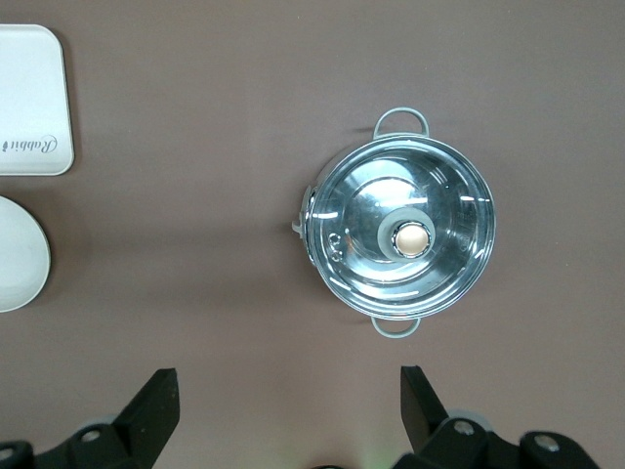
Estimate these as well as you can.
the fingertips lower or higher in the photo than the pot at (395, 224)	Lower
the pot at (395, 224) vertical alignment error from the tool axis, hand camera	Up 41 mm
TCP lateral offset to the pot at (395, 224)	Right 109 mm
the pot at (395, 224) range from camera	447 mm
